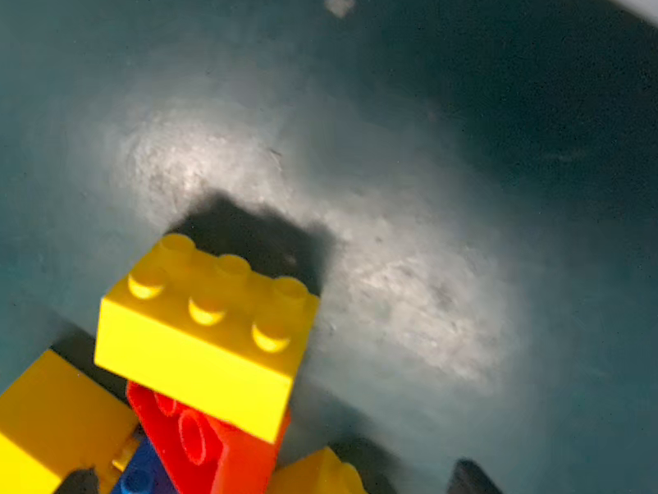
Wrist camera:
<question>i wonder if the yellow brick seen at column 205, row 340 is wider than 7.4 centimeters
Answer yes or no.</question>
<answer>No</answer>
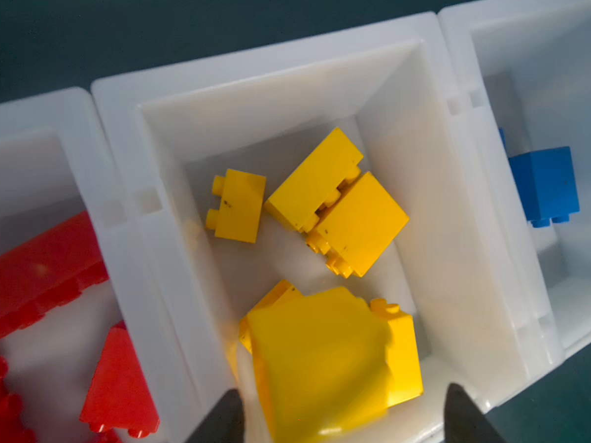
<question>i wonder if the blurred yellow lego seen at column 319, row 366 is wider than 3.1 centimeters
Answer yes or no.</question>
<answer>Yes</answer>
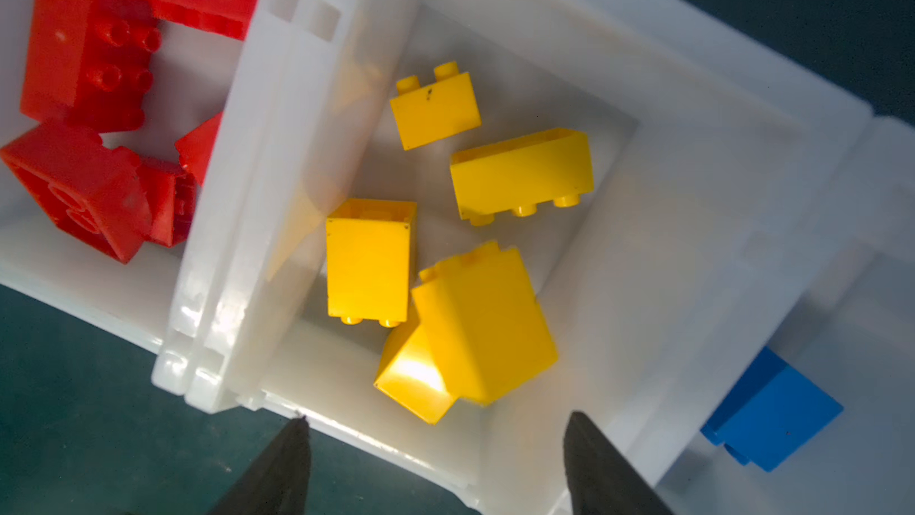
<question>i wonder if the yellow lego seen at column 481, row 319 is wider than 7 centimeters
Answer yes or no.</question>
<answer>No</answer>
